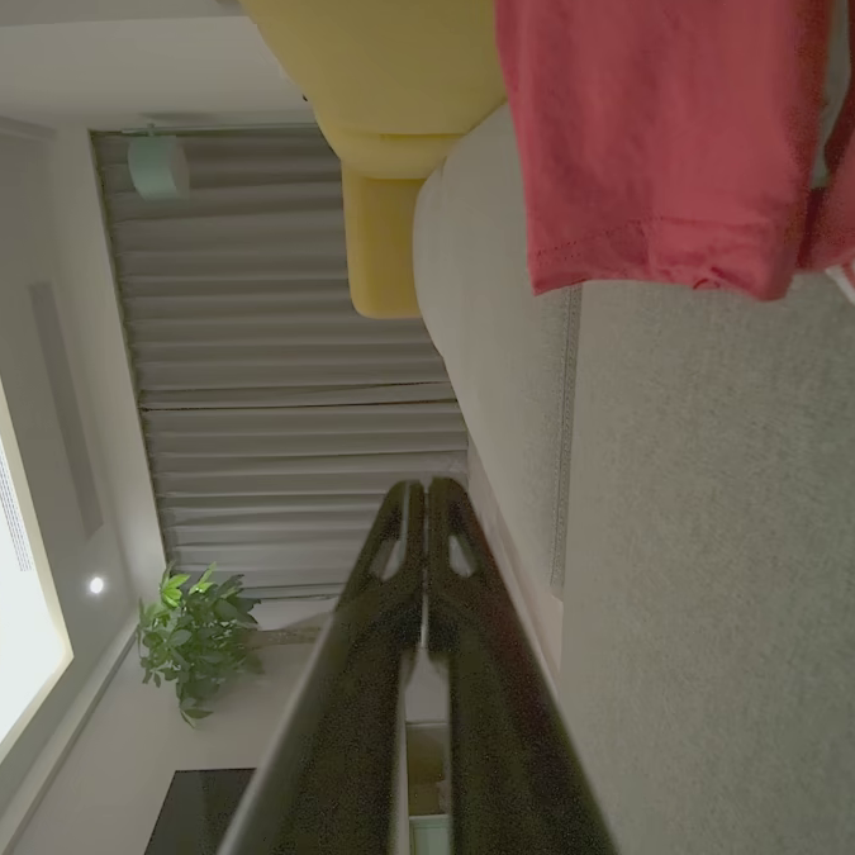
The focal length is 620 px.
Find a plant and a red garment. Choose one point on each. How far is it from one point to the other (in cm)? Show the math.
Plant: at (196, 625), depth ≈ 335.5 cm
Red garment: at (664, 36), depth ≈ 16.4 cm
Difference across the image ≈ 165.3 cm
Depth difference = 335.5 - 16.4 = 319.1 cm
Distance = √(difference across the image² + depth difference²) = √(165.3² + 319.1²) = 359.4 cm
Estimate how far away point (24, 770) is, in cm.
292.8
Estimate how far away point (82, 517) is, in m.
3.67
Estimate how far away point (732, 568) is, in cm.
20.0
